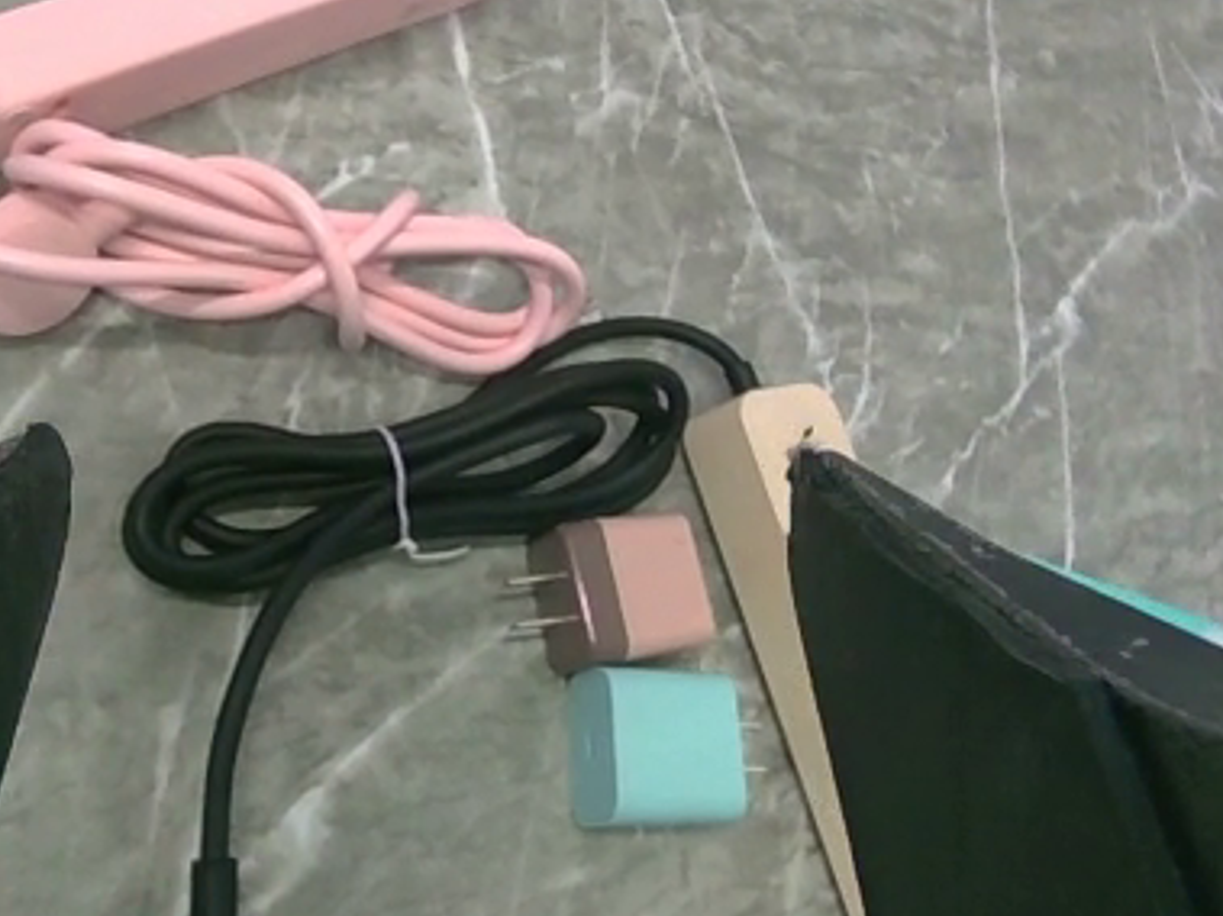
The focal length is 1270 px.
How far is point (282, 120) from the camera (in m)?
0.413
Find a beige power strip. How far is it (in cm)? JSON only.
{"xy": [740, 443], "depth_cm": 39.7}
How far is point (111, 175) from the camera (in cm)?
32.4
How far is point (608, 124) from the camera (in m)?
0.470
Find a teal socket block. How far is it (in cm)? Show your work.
Pixel: (653, 730)
Opposite edges: (569, 748), (740, 748)
Size in the image = 740 - 569 = 171 px
Actual size ≈ 4.8 cm
Depth = focal length · actual size / size in the image = 1270 · 4.8 / 171 = 35.6 cm
